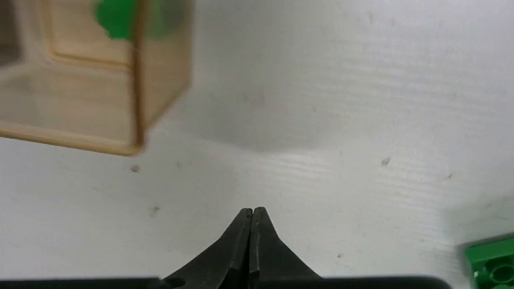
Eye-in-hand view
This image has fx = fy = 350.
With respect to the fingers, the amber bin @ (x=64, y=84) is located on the left.
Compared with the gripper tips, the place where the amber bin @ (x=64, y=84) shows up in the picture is higher.
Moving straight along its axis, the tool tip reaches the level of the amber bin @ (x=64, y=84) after 53 mm.
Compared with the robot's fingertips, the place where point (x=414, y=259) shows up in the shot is lower.
